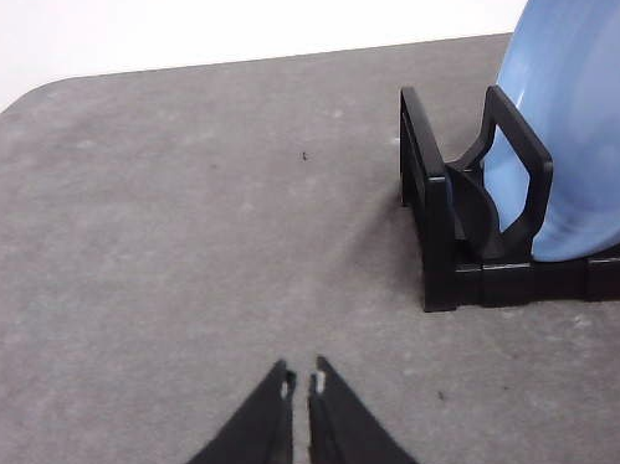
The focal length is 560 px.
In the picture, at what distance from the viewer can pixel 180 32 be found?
0.684m

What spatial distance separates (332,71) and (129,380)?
451mm

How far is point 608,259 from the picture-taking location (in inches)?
10.99

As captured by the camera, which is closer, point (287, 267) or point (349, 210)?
point (287, 267)

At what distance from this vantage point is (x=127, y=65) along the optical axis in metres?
0.702

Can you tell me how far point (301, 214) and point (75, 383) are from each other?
0.179m

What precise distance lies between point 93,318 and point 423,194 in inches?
7.71

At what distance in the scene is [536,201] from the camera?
0.898ft

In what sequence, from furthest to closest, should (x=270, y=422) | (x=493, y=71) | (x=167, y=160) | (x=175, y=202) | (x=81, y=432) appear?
1. (x=493, y=71)
2. (x=167, y=160)
3. (x=175, y=202)
4. (x=81, y=432)
5. (x=270, y=422)

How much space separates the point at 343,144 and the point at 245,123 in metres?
0.114

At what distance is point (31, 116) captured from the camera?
62.4 cm

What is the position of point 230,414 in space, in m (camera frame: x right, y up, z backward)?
(-0.036, -0.083, -0.254)

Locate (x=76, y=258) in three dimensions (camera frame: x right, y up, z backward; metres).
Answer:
(-0.155, -0.018, -0.374)

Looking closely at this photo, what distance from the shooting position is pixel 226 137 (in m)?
0.513

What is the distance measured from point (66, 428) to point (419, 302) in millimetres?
184

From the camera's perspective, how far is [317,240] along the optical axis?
0.361m

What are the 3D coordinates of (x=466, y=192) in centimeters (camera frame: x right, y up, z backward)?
(9.5, 2.4, -34.6)

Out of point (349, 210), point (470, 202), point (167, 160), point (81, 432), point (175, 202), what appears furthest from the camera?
point (167, 160)

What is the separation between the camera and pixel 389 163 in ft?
1.437

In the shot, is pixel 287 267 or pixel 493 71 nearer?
pixel 287 267

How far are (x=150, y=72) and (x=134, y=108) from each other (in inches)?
4.83

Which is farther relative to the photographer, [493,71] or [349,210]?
[493,71]

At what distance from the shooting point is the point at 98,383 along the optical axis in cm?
27.9
